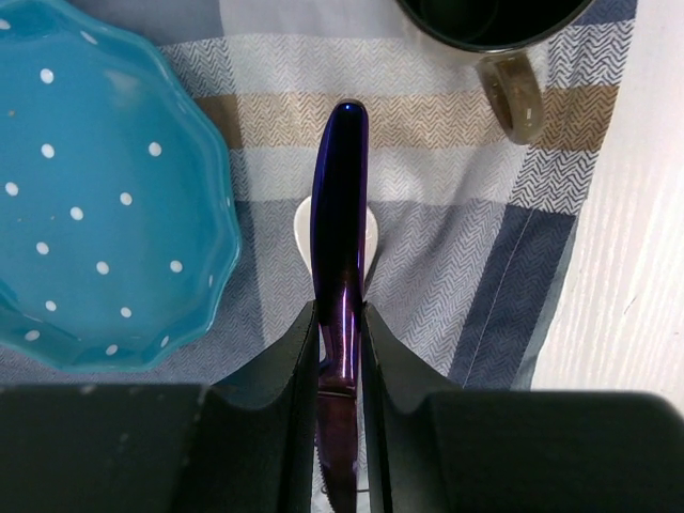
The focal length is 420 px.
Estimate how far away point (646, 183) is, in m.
0.196
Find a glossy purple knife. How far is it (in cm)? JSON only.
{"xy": [338, 202], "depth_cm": 13.4}
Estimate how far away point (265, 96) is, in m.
0.198
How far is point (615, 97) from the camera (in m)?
0.183
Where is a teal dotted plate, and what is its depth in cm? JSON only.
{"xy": [120, 234], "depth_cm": 22.6}
